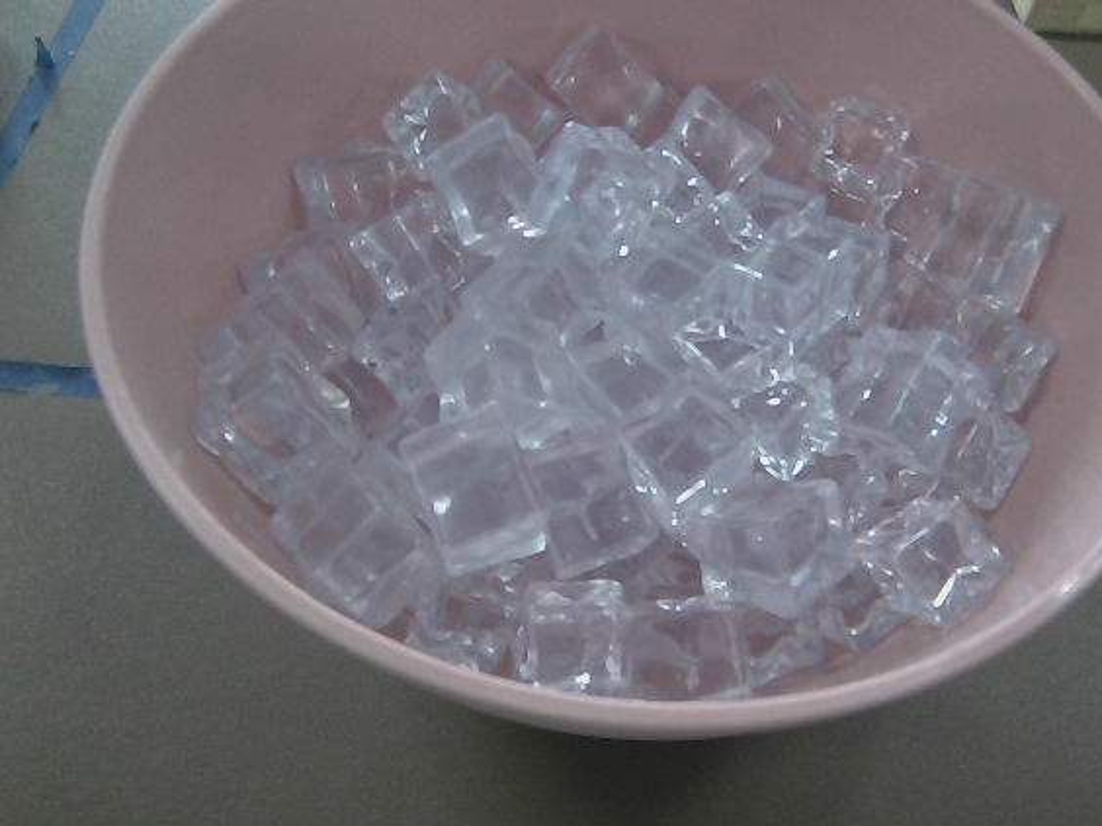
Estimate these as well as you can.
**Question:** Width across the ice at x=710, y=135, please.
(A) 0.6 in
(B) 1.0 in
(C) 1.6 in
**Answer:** (B) 1.0 in

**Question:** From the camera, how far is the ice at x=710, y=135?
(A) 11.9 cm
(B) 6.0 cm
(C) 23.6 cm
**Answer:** (C) 23.6 cm

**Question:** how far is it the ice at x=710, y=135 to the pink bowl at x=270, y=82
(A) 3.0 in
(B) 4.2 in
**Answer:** (B) 4.2 in

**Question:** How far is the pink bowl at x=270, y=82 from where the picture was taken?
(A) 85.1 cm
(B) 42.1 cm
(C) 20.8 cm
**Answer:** (C) 20.8 cm

